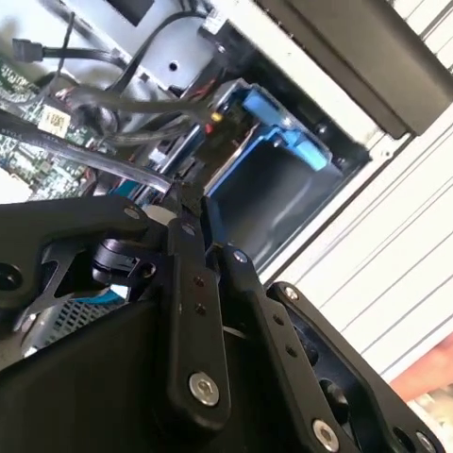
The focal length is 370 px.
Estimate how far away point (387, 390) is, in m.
0.09
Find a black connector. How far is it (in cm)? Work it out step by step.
Position in the image: (27, 51)
Opposite edges: (13, 50), (43, 50)
Size in pixels = 43 − 13 = 30 px
True size ≈ 1.9 cm
Depth = focal length × true size ÷ size in pixels = 370 × 1.9 ÷ 30 = 23.4 cm
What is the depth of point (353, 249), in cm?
36.1
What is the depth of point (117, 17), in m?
0.20
